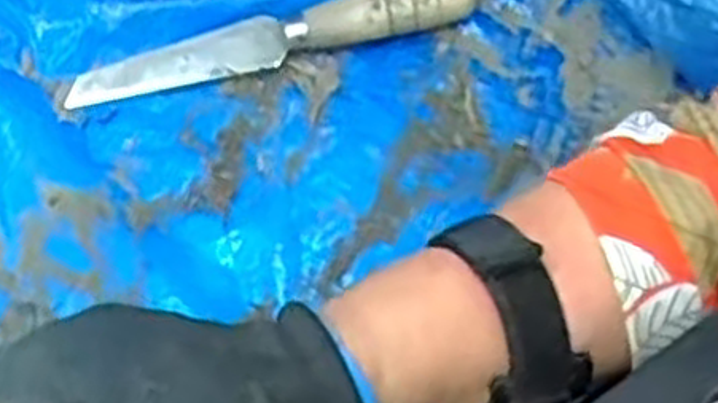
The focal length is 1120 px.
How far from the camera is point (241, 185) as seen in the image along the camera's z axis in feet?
1.795

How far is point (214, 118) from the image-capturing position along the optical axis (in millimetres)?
555

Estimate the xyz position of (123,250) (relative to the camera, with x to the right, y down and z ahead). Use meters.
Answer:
(-0.112, 0.024, 0.527)

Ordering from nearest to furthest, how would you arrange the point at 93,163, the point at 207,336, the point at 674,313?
1. the point at 207,336
2. the point at 674,313
3. the point at 93,163

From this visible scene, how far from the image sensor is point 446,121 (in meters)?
0.565

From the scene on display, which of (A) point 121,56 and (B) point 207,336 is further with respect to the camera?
(A) point 121,56

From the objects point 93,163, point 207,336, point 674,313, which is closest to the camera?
point 207,336

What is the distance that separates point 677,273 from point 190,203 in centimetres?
25.5

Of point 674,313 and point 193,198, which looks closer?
point 674,313

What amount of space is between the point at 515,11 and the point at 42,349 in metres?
0.354

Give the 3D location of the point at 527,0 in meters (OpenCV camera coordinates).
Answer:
(0.088, -0.106, 0.596)

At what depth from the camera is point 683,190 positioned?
1.201ft

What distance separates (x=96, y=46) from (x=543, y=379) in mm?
302

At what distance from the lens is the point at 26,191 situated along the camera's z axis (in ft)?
1.742

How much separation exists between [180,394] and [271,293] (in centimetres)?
20.9

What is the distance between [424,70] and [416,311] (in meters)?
0.252

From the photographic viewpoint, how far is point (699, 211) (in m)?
0.363

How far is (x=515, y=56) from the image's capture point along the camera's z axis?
586 millimetres

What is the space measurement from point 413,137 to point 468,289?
8.56 inches

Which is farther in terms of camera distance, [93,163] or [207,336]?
[93,163]

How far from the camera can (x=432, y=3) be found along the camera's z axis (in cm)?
55.8

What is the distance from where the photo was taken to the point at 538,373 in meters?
0.365

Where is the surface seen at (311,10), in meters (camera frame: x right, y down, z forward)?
(-0.024, -0.095, 0.556)
